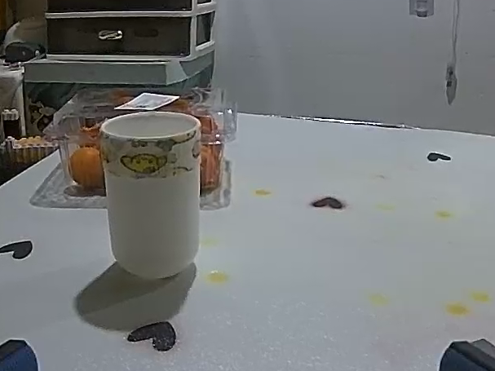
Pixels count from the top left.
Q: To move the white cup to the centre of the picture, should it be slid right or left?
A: Right
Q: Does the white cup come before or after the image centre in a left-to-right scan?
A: Before
